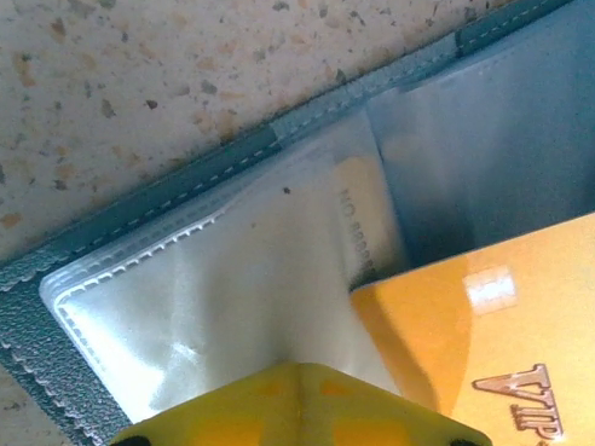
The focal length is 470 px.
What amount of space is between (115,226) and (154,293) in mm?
13

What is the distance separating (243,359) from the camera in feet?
0.292

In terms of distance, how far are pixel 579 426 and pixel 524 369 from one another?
0.023 m

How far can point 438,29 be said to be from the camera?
96 millimetres

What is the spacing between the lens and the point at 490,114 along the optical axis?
100 mm

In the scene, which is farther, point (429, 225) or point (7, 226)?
point (429, 225)

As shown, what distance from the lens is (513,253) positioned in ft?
0.283

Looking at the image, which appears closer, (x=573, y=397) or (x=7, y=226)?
(x=7, y=226)

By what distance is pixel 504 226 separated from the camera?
110 mm

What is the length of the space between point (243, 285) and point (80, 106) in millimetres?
40

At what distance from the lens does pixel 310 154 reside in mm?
86

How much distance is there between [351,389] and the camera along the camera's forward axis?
0.259 ft

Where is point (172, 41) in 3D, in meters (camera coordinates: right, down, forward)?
(-0.021, -0.030, 0.076)

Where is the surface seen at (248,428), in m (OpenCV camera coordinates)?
(-0.008, 0.032, 0.072)

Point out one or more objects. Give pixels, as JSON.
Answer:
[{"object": "clear sleeve", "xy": [208, 289]}]

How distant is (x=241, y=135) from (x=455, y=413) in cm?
7.8

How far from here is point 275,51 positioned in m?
0.084
